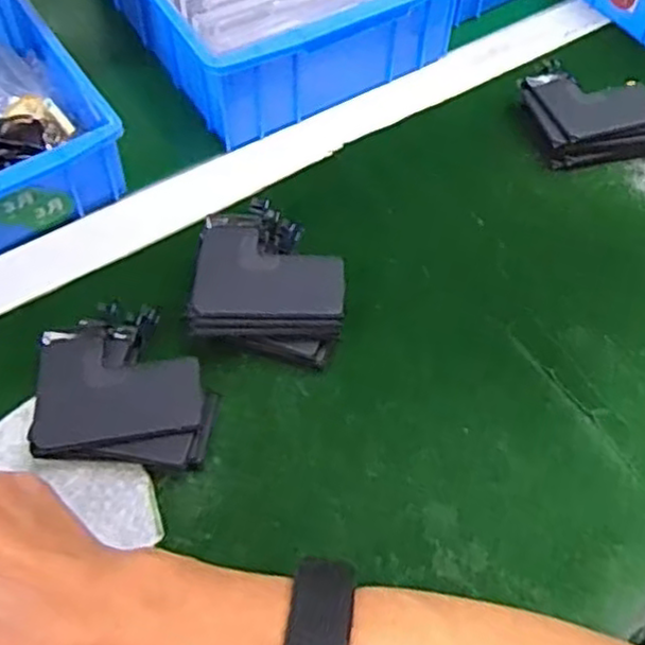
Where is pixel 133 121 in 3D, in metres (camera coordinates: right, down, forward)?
(-0.159, -0.170, 0.601)

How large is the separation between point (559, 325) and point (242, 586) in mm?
216

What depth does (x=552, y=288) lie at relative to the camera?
42.2 cm

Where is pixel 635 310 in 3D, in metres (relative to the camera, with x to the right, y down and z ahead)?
(0.178, -0.009, 0.418)

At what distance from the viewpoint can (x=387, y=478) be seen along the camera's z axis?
37.4 cm

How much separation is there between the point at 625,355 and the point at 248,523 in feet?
0.693

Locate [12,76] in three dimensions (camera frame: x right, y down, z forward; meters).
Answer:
(-0.216, -0.171, 0.493)

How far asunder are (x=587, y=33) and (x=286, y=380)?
0.373 m

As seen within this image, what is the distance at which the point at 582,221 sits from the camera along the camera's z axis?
44.7 cm

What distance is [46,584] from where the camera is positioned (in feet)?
0.929

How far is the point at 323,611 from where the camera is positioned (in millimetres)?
288

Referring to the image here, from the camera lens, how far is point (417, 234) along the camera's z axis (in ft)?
1.474

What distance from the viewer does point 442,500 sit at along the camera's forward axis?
369mm

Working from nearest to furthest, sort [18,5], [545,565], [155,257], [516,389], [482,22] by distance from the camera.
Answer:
[545,565] → [516,389] → [155,257] → [18,5] → [482,22]

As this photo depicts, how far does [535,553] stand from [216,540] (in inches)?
5.60

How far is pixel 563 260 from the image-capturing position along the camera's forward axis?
17.01 inches

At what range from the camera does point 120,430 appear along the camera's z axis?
0.360 m

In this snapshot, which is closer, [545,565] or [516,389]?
[545,565]

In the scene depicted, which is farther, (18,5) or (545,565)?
(18,5)

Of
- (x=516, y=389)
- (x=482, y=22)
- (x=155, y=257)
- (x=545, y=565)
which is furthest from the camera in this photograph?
(x=482, y=22)

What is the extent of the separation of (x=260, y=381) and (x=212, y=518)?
0.222ft

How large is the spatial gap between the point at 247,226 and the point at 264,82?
0.334ft
